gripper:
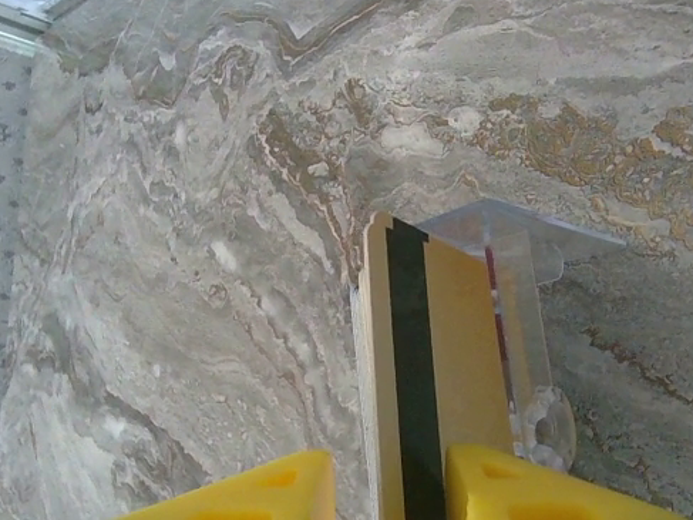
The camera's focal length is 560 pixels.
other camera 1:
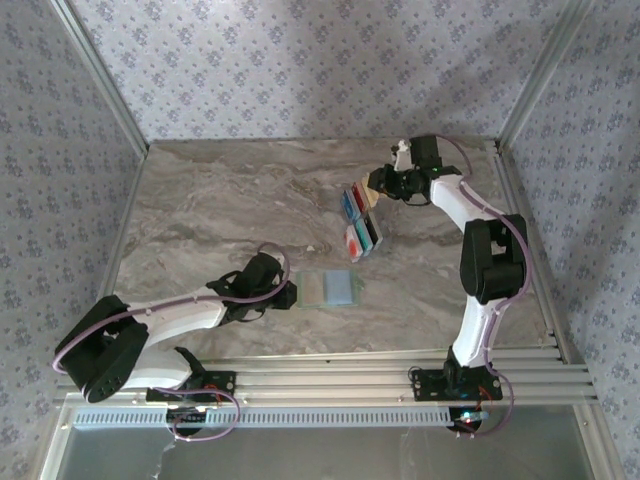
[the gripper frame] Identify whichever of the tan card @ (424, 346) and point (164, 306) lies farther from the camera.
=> Point (164, 306)
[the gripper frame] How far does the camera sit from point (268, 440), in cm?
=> 31.7 cm
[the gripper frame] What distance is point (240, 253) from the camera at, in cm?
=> 35.1 cm
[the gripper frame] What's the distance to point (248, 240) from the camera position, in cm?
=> 34.5 cm
